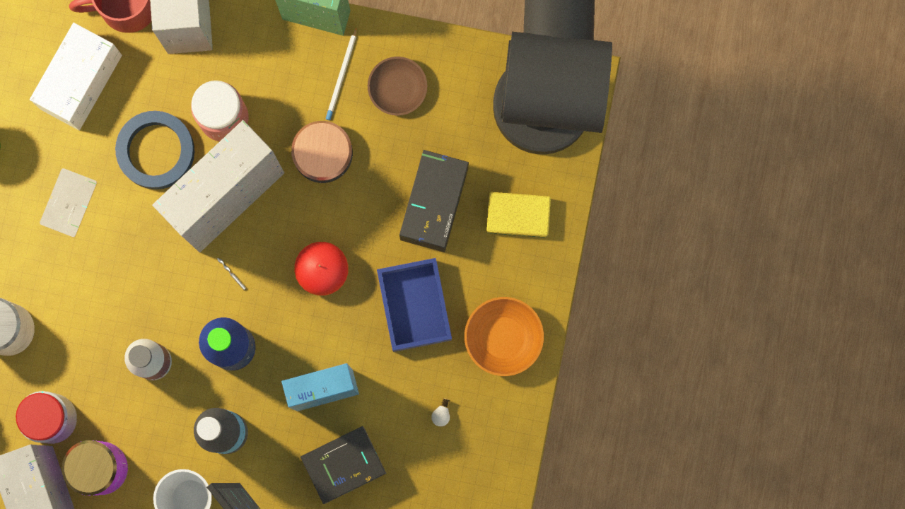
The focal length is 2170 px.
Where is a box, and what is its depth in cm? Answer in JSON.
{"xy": [220, 186], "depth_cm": 286.2}
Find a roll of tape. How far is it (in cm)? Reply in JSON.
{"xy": [139, 125], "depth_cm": 306.1}
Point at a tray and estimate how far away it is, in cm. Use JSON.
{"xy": [414, 305], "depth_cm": 305.6}
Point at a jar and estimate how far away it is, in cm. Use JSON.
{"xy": [46, 417], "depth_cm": 294.2}
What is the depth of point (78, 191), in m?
3.074
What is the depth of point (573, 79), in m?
2.444
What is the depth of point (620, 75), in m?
4.028
